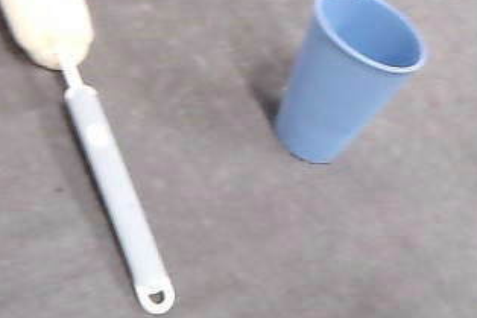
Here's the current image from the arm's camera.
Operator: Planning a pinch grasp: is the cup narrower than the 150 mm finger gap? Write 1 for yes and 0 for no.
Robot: 1
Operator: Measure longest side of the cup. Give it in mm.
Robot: 124
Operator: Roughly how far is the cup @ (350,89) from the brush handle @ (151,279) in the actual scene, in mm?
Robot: 189
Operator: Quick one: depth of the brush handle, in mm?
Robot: 397
